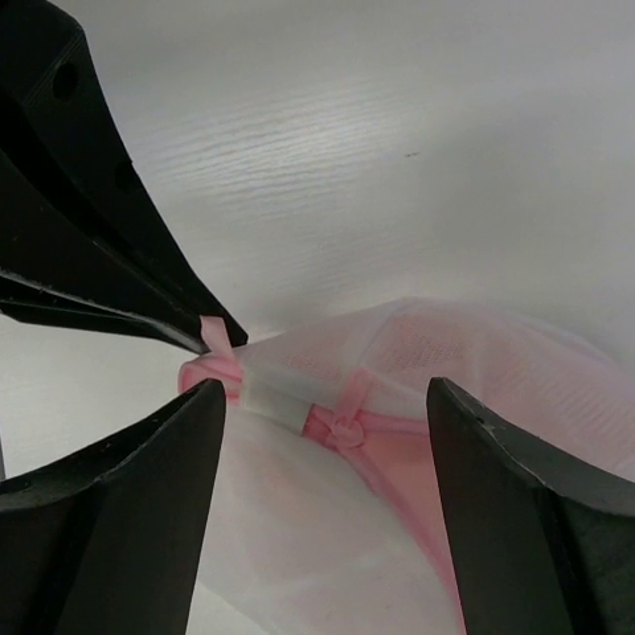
Input: left/right distance from the fingertips to the pink bra
[meters] Return JSON. Use signs: + is right.
Output: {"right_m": -0.009}
Input: Along the line the hand is pointing, how far ahead of the fingertips does the pink bra lie in meters? Return JSON.
Output: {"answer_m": 0.012}
